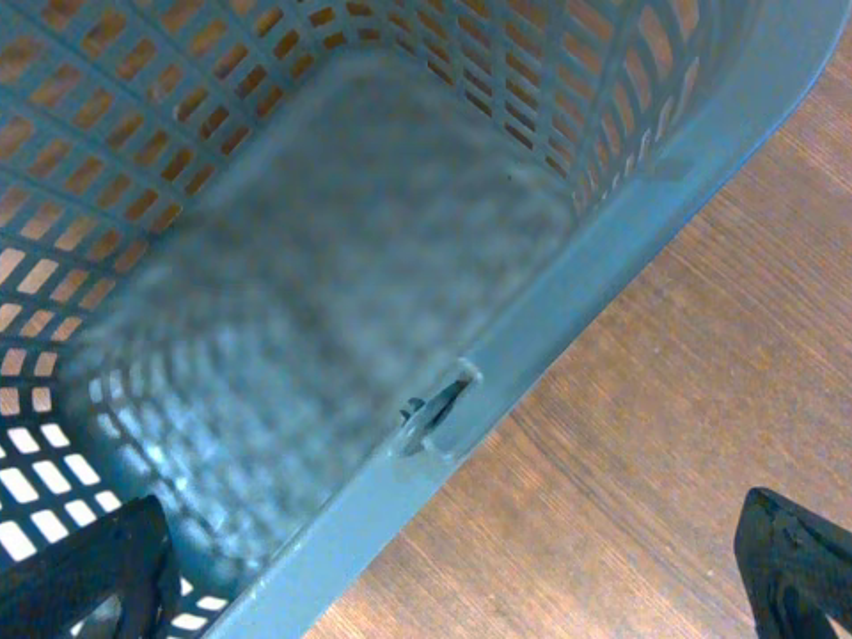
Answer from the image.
**Question:** how much sideways and how much vertical for the gripper to target the grey-blue perforated plastic basket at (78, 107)
Give it in centimeters.
**Answer:** left 19.3, up 4.2

**Question:** How far should the end effector advance along its axis to be level with the grey-blue perforated plastic basket in centimeters?
**Answer:** 23.7

